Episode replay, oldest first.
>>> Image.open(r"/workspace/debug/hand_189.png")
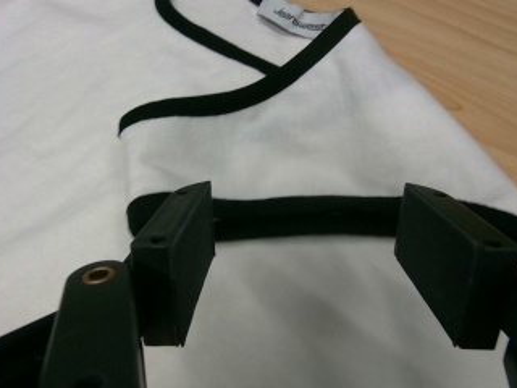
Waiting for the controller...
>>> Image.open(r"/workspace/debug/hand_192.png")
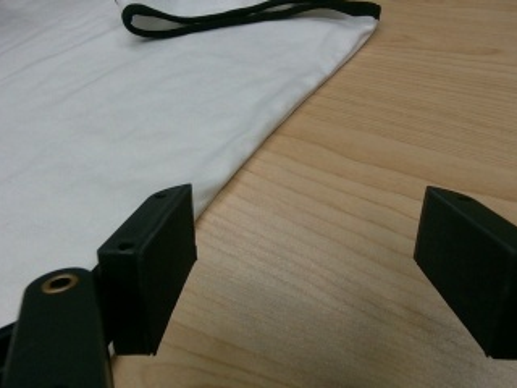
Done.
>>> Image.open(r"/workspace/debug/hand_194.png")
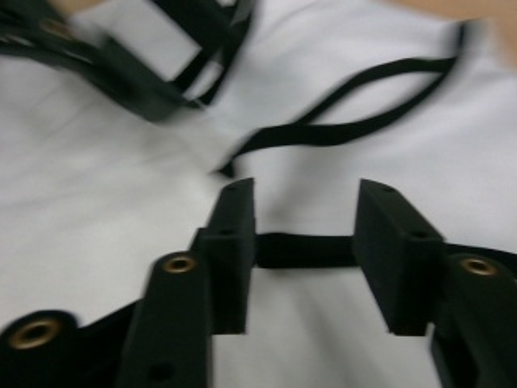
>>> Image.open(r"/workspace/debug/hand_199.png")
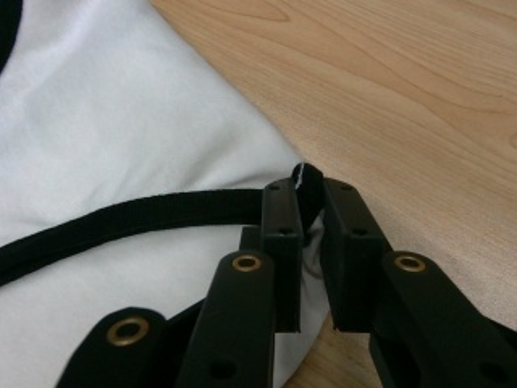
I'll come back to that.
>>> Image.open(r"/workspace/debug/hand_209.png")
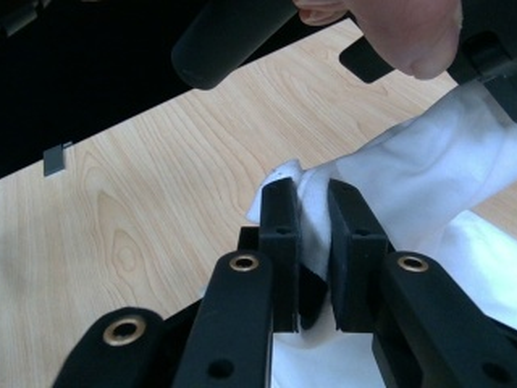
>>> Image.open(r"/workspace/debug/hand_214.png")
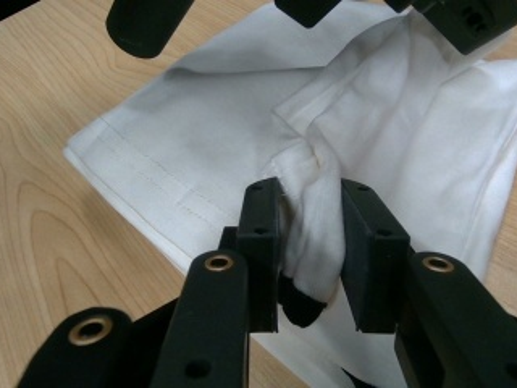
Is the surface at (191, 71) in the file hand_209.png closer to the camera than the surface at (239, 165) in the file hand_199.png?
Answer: No.
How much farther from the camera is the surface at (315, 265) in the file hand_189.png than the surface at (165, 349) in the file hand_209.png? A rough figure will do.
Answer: 6 cm.
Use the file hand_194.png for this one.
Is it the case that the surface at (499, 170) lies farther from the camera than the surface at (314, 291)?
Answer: Yes.
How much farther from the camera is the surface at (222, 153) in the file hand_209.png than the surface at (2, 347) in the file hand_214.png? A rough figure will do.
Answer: 18 cm.
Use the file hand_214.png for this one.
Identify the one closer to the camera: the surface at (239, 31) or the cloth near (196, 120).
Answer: The cloth near (196, 120).
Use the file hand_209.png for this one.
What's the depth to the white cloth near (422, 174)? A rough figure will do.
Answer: ~12 cm.
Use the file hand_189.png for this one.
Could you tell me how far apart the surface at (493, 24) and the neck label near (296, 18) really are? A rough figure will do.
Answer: ~10 cm.
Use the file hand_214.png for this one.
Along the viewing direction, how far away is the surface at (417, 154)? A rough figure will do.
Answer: ~15 cm.
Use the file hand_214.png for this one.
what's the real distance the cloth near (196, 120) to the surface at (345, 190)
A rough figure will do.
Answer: ~12 cm.
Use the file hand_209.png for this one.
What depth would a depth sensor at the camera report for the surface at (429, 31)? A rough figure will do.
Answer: ~7 cm.
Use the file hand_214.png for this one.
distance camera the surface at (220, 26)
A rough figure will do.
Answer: ~26 cm.
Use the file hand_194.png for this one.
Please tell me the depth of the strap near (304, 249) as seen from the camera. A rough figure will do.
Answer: ~15 cm.
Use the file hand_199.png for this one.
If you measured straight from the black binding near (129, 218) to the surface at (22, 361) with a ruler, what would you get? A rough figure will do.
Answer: ~5 cm.
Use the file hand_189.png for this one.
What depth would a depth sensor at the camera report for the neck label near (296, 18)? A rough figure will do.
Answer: ~19 cm.
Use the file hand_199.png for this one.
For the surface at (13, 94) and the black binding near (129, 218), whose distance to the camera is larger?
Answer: The surface at (13, 94).
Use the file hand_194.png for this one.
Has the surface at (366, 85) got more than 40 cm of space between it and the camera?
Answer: No.
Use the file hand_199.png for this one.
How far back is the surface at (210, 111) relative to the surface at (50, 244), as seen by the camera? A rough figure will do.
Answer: ~2 cm.
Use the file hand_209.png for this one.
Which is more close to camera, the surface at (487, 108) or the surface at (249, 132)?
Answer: The surface at (487, 108).
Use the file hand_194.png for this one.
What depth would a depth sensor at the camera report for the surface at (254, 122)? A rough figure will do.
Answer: ~18 cm.
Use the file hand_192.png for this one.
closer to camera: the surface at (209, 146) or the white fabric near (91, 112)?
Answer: The surface at (209, 146).
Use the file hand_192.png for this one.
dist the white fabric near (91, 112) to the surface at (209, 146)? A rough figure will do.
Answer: ~8 cm.
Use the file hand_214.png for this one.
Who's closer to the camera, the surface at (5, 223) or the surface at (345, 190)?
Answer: The surface at (345, 190).
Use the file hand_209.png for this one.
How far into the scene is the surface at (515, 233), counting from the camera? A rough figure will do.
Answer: ~22 cm.
